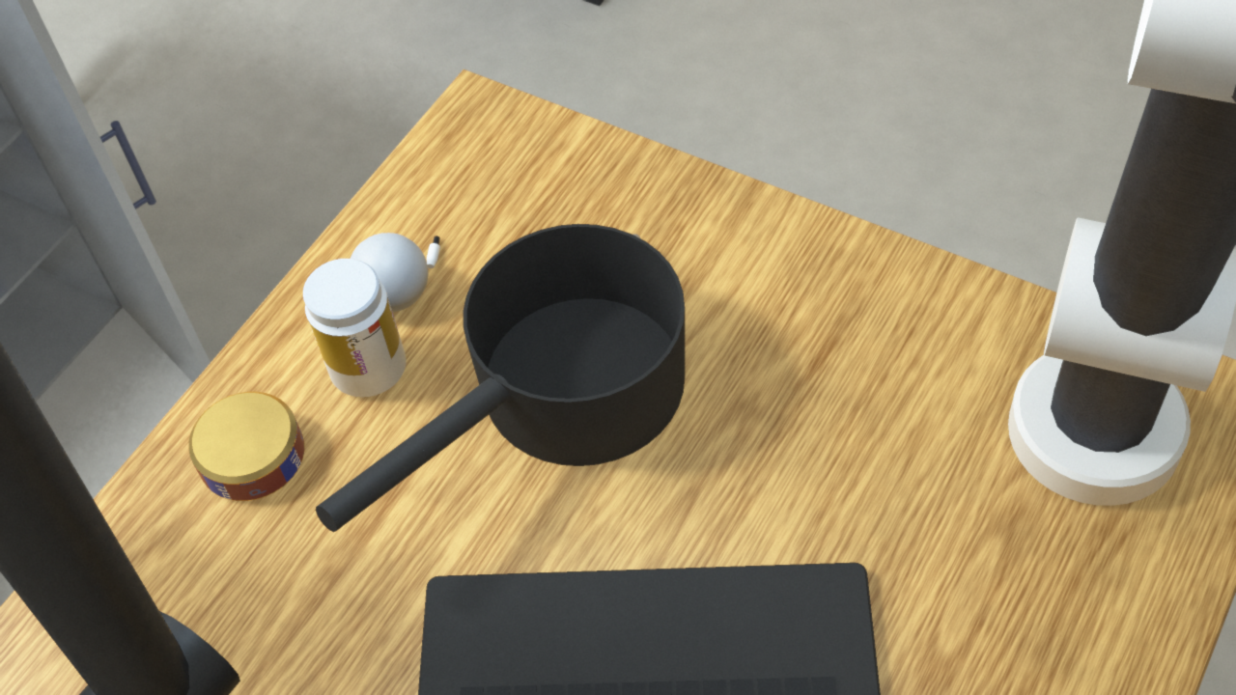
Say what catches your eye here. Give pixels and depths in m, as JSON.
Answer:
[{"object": "can", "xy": [246, 446], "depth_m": 1.181}, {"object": "plug", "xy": [434, 252], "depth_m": 1.316}]

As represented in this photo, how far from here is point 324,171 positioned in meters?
2.529

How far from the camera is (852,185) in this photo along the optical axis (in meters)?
2.437

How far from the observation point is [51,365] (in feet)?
7.615

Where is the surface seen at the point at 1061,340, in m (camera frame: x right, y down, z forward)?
(0.298, -0.005, 1.024)

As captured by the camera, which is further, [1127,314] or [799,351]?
[799,351]

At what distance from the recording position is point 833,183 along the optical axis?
2.442 metres

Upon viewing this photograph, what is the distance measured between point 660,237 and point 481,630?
39.5cm

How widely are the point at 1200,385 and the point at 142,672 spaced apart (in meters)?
0.691

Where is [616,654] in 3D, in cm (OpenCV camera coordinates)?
(-0.1, 21.9, 108.5)

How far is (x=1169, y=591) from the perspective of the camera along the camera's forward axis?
1099 mm

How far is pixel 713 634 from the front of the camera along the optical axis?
3.573ft

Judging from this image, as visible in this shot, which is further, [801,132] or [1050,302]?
[801,132]

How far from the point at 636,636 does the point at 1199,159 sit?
514 mm

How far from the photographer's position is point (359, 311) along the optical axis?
1.156 metres

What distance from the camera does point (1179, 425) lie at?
3.735 ft

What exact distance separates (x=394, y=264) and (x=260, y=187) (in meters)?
1.351
